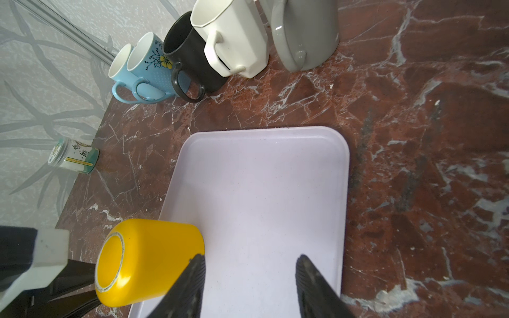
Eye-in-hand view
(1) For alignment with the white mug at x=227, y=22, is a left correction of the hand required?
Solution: yes
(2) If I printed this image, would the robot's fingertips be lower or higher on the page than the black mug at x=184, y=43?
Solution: The robot's fingertips are lower in the image.
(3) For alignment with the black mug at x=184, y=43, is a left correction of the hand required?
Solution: yes
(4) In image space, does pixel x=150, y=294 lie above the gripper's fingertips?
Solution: No.
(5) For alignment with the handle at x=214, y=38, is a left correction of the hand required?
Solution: yes
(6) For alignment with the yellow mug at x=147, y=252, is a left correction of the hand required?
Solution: yes
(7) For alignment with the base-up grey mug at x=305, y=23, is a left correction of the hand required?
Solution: no
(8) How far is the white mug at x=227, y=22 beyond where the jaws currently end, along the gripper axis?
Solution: 8.1 inches in the pointing direction.
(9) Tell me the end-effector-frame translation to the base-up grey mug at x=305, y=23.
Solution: Go 2.6 inches to the right, 4.9 inches up and 7.1 inches forward.
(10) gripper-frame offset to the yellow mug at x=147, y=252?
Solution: Using the gripper's own axes, the move from the fingertips to the yellow mug at x=147, y=252 is 4.0 inches to the left, 3.0 inches down and 2.5 inches forward.
